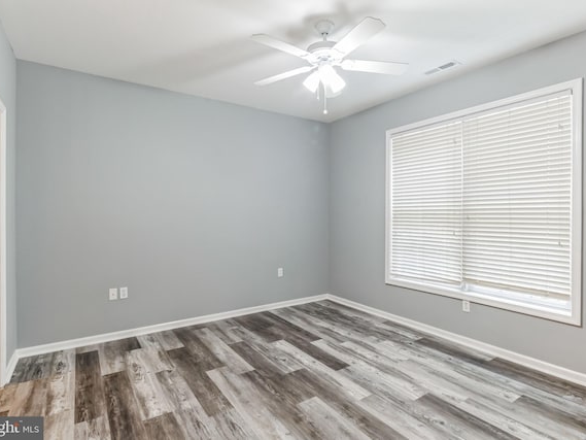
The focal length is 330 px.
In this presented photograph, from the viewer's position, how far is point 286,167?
4758 mm

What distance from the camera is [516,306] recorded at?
114 inches

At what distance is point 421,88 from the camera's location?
3.67 metres

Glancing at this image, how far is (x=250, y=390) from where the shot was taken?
2523 mm

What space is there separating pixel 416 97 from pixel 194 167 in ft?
8.89

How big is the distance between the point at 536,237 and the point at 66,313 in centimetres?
439

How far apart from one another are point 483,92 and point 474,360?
2.49m

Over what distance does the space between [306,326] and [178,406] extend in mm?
1840

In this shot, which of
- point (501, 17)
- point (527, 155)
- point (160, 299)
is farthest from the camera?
point (160, 299)

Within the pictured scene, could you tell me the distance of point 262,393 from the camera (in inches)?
97.4

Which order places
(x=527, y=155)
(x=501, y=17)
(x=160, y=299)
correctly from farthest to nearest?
(x=160, y=299) > (x=527, y=155) > (x=501, y=17)

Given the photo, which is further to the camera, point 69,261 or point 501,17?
point 69,261

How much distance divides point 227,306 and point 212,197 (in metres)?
1.39

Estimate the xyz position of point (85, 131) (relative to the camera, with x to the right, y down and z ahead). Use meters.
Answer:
(-2.08, -0.89, 3.41)

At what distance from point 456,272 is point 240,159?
114 inches

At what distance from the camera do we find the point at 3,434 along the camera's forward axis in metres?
1.90

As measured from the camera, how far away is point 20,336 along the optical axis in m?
3.12

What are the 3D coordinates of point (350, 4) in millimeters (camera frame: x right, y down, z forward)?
(390, -1449, 2234)

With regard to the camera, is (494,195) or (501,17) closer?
(501,17)

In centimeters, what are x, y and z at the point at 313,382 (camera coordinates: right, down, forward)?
(16, 127, 260)

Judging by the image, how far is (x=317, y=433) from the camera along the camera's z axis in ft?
6.58

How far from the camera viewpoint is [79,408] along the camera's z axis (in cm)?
231
